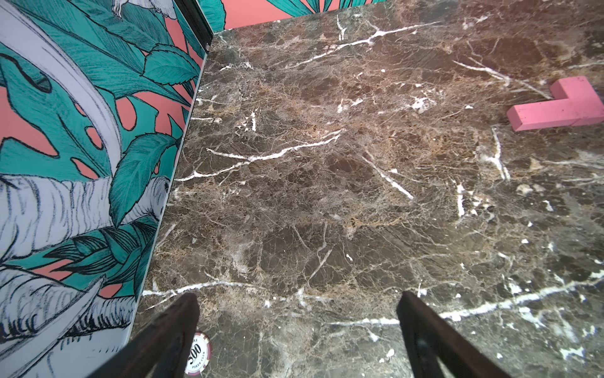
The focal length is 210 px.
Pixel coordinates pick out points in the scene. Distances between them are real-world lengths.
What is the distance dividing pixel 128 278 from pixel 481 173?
51.8 centimetres

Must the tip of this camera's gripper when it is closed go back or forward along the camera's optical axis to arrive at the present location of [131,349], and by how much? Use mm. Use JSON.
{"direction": "back", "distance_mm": 31}

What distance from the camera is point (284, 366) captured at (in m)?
0.233

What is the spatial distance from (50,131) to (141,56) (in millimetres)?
191

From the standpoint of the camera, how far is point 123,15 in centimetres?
33.4

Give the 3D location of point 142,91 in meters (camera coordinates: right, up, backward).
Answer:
(-0.263, 0.146, -0.358)

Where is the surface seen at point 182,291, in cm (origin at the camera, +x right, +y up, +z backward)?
(-15.4, -13.6, -28.5)

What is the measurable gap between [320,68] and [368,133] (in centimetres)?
15.5

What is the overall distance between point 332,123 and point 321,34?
203mm

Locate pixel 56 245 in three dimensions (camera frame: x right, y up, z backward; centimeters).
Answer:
(-27.7, -6.7, -24.3)

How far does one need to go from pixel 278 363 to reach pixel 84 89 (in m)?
0.399

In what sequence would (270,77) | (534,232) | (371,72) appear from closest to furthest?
(534,232) → (371,72) → (270,77)

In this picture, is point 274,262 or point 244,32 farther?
point 244,32

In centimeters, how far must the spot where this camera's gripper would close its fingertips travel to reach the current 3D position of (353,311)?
18.0

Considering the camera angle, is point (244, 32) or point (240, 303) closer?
point (240, 303)

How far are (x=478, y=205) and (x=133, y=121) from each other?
50.5 centimetres

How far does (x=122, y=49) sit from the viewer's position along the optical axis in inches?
12.98

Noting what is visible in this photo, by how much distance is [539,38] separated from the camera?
1.047 ft

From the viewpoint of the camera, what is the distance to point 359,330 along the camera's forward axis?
232mm

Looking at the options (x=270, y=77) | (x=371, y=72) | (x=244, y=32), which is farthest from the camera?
(x=244, y=32)

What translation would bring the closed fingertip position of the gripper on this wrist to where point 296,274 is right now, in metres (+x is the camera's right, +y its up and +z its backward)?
(-0.001, -0.057, -0.170)

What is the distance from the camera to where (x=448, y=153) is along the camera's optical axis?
0.284 m

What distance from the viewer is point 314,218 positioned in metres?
0.287

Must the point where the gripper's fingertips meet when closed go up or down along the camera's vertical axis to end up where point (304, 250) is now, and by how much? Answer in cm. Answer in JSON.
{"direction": "down", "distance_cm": 3.1}

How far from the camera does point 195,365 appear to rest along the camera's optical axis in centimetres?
25.0

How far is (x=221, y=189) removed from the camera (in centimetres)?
33.3

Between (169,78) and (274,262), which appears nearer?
(274,262)
